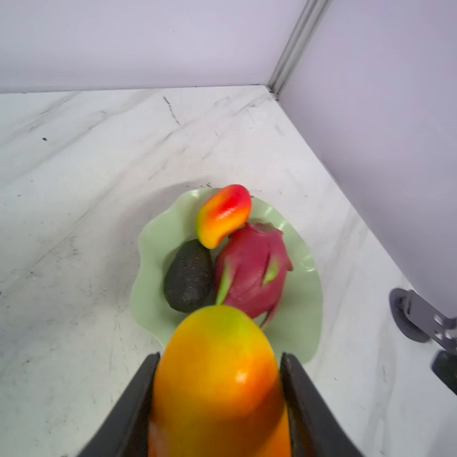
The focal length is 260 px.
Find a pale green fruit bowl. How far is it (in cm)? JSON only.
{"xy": [293, 330], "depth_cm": 30.8}
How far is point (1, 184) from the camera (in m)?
0.314
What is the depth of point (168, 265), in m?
0.304
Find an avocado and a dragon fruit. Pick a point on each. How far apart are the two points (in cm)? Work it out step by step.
Avocado: pixel (189, 278), depth ≈ 27.8 cm
Dragon fruit: pixel (252, 262), depth ≈ 28.3 cm
Offset in the image plane ≈ 7.1 cm
Depth offset = 28.3 - 27.8 = 0.5 cm
Total distance = √(offset in the image plane² + depth offset²) = √(7.1² + 0.5²) = 7.1 cm
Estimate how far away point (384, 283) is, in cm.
45.1
